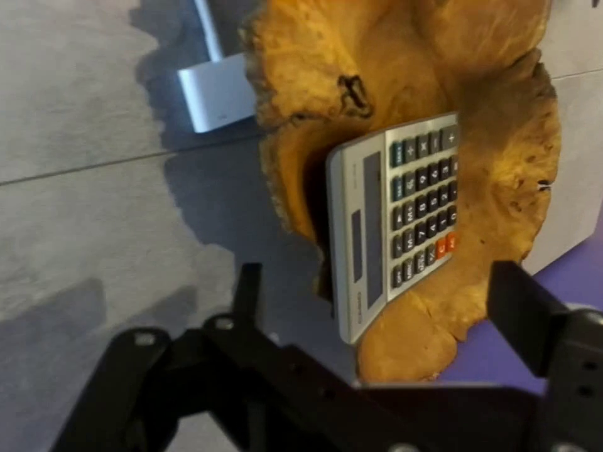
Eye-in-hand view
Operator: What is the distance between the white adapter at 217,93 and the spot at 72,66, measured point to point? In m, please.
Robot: Roughly 0.058m.
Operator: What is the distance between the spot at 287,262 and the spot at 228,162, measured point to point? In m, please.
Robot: Roughly 0.076m.
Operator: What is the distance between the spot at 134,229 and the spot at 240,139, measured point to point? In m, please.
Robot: Roughly 0.066m.
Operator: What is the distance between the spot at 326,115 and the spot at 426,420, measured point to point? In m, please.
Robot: Roughly 0.102m.
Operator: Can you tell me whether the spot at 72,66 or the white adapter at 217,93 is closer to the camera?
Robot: The spot at 72,66.
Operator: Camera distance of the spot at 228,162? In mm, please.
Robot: I'd say 223mm.
